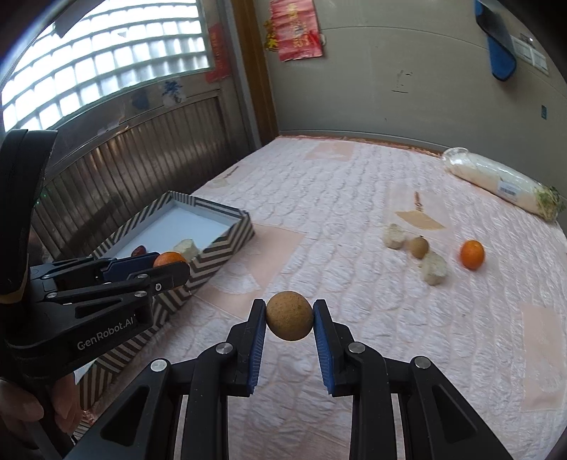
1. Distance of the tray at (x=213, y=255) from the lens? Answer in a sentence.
From the lens, the tray at (x=213, y=255) is about 0.232 m away.
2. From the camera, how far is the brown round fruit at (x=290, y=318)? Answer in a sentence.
The distance from the camera to the brown round fruit at (x=290, y=318) is 0.106 m.
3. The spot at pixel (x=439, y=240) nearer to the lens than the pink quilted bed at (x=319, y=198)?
yes
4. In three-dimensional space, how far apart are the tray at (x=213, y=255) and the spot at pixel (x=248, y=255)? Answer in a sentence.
The estimated distance from the spot at pixel (x=248, y=255) to the tray at (x=213, y=255) is 0.045 m.
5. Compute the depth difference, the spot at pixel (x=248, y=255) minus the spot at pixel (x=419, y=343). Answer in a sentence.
The offset in depth of the spot at pixel (x=248, y=255) relative to the spot at pixel (x=419, y=343) is 0.110 m.
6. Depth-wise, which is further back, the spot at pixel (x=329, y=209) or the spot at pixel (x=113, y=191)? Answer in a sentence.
Checking the spot at pixel (x=329, y=209) against the spot at pixel (x=113, y=191), the farther from the camera turns out to be the spot at pixel (x=113, y=191).
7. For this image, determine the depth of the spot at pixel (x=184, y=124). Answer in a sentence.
Looking through the camera, the spot at pixel (x=184, y=124) is about 0.483 m away.
